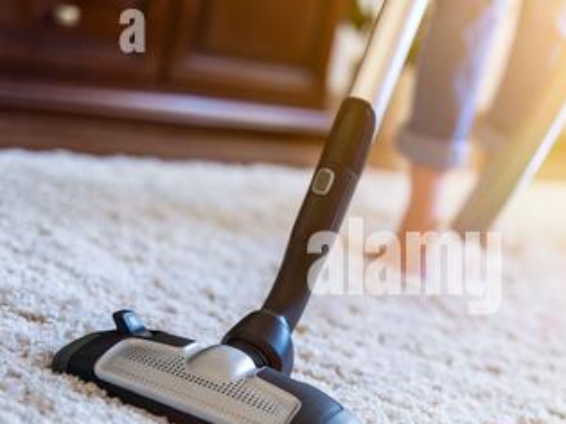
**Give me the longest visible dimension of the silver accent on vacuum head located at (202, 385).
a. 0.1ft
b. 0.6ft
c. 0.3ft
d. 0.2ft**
b.

